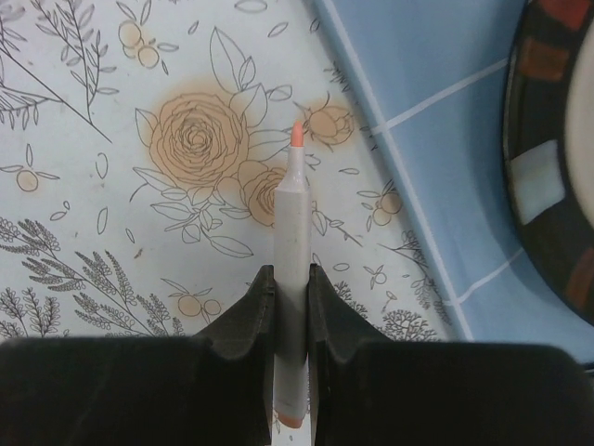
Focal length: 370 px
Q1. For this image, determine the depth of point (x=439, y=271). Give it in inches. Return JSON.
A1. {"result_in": 6.2}

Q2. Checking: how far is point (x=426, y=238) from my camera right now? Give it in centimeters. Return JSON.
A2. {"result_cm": 15.3}

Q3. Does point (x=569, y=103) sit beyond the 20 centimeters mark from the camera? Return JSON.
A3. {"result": false}

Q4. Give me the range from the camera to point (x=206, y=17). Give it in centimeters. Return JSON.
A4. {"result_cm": 14.2}

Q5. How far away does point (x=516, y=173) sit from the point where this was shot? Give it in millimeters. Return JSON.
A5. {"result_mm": 136}

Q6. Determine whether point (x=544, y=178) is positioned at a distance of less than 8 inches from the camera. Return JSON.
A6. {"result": true}

